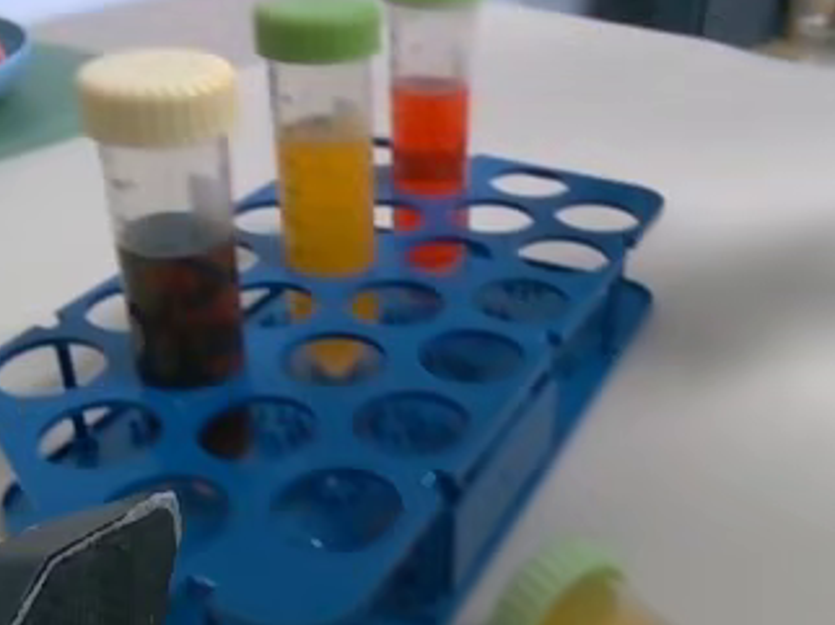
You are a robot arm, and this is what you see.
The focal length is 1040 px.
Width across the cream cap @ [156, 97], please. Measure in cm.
About 3.3 cm.
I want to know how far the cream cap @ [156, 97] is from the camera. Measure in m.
It's 0.210 m away.
